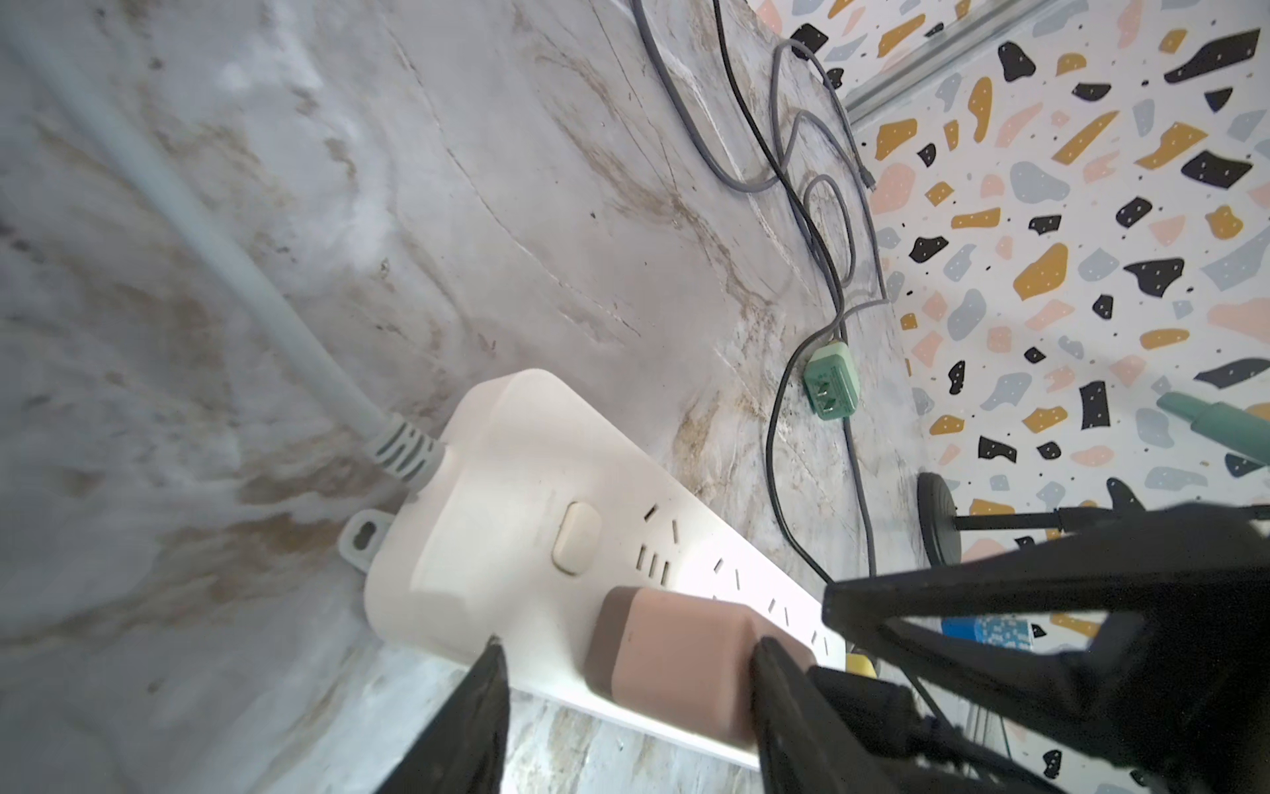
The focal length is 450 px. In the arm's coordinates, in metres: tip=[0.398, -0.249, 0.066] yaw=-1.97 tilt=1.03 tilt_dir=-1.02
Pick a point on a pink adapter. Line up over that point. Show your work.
Pink adapter: at (680, 661)
Spot straight below the gripper: (554, 649)
Offset right in the picture ≈ 0.013 m
Offset up in the picture ≈ -0.001 m
Picture right, in the arm's axes = (cos(yaw), sin(yaw)) = (cos(-1.97), sin(-1.97)) = (-0.389, -0.921)
Picture up, in the arm's axes = (-sin(yaw), cos(yaw)) = (0.921, -0.389)
Move = offset right × picture right + offset up × picture up = 0.013 × (-0.389, -0.921) + (-0.001) × (0.921, -0.389) = (-0.006, -0.012) m
Goal = tip + move = (0.398, -0.249) + (-0.006, -0.012) = (0.392, -0.261) m
Length of the move = √((-0.006)² + (-0.012)²) = 0.013 m
Lined up before the move (within 0.02 m)? 0.013 < 0.02, so yes
